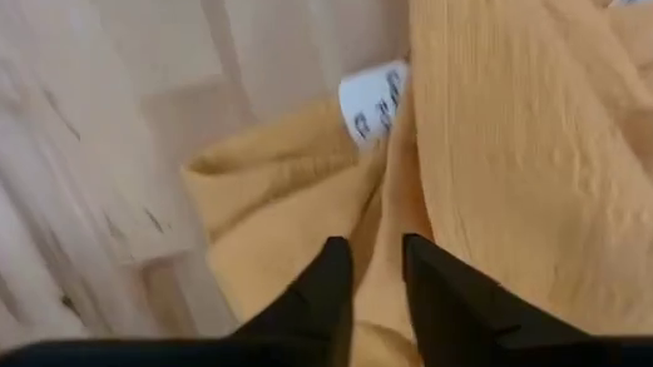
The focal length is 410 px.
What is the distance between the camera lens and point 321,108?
0.196 metres

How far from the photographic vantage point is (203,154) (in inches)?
7.90

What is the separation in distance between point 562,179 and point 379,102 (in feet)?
0.267

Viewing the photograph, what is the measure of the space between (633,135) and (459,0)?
104 millimetres

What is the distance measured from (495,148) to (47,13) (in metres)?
0.194

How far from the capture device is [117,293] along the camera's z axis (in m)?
0.231

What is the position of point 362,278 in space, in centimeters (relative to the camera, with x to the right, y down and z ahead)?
(1.7, 4.4, 18.9)

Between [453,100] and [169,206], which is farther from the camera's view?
[169,206]

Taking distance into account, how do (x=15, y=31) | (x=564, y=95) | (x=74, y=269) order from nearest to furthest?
(x=564, y=95) < (x=15, y=31) < (x=74, y=269)

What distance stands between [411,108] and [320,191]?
2.19 inches

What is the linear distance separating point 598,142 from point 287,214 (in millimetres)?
129

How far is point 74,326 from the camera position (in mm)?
238

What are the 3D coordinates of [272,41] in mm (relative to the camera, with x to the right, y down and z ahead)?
(-24, -64, 185)

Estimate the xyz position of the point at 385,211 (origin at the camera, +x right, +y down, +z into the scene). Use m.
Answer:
(0.026, 0.012, 0.176)

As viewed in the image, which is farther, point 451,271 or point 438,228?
point 438,228

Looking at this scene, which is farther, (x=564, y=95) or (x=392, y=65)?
(x=392, y=65)

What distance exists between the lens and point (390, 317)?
207 millimetres

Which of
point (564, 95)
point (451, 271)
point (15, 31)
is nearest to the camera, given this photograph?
point (451, 271)

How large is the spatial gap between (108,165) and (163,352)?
0.637 feet

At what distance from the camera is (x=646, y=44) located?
0.170 m

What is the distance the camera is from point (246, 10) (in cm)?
17.9

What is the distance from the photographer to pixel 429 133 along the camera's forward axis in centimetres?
15.5

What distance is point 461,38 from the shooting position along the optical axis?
144mm
